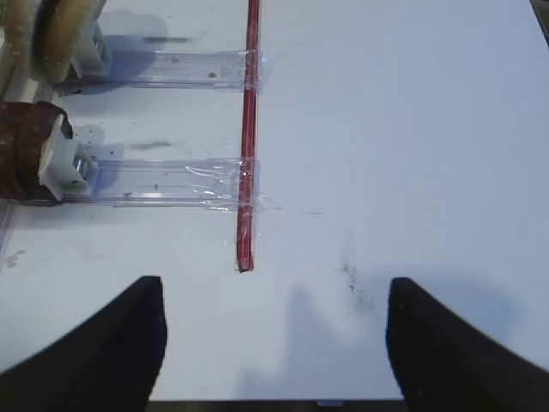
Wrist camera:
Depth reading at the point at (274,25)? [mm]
Somewhere near 370 mm.
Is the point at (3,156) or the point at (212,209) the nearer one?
It's the point at (3,156).
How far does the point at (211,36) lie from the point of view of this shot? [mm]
The depth is 365 mm.
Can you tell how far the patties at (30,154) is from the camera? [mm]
Maybe 244 mm.
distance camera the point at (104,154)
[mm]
The camera is 309 mm from the point at (104,154).
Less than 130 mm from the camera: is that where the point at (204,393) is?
No
